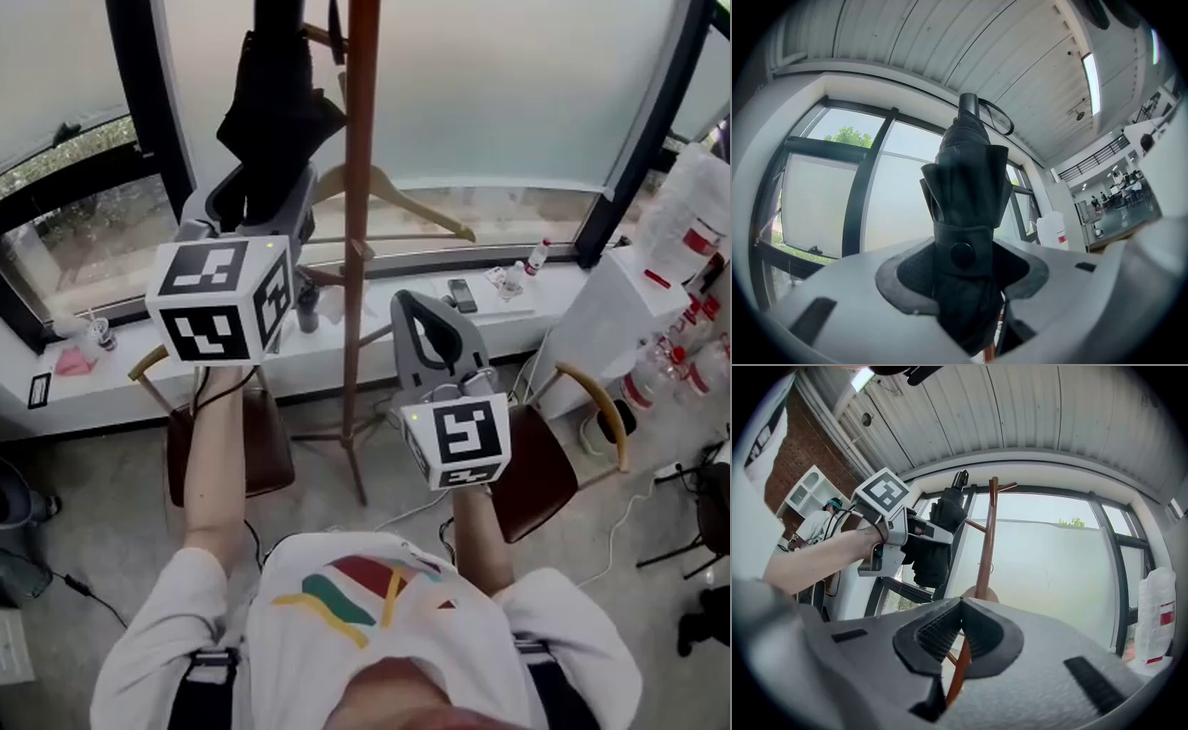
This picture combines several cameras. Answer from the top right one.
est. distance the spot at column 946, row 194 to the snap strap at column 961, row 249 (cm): 4.4
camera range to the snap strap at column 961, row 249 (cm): 7.3
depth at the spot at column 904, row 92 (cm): 81.1
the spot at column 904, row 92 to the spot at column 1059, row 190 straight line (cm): 270.2
